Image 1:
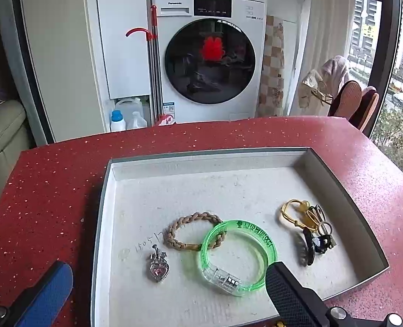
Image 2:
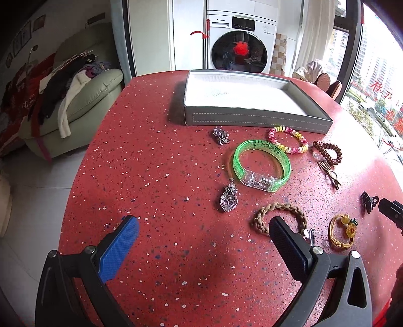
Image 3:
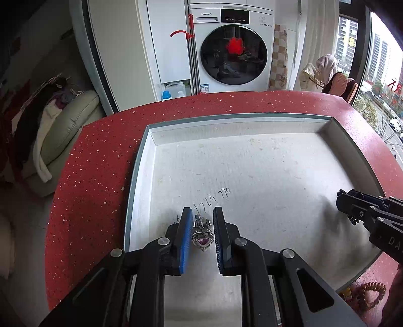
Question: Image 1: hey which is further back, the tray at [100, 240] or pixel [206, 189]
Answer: pixel [206, 189]

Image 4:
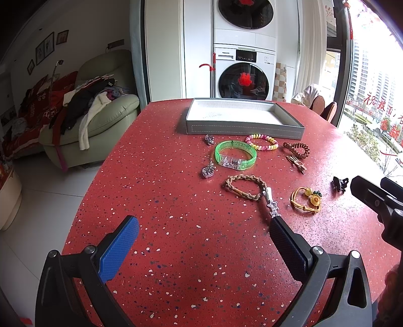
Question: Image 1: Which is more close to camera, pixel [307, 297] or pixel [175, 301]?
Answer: pixel [307, 297]

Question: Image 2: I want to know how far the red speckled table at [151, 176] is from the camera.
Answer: 18.0 centimeters

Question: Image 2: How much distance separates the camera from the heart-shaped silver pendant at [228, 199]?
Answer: 15.5 centimeters

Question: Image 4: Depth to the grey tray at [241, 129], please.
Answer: 32.8 centimeters

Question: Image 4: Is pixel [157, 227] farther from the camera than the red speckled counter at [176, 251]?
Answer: yes

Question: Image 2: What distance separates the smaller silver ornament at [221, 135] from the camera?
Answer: 21.5 centimeters

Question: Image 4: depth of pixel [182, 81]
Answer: 110.1 centimeters

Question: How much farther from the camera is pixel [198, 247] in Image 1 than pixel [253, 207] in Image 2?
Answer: 6.2 centimeters

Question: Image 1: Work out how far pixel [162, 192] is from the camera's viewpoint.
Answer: 28.4 centimeters

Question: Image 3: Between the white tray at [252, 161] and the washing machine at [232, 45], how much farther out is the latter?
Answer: 61.5 centimeters

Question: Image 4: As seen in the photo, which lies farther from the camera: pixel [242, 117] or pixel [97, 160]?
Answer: pixel [97, 160]

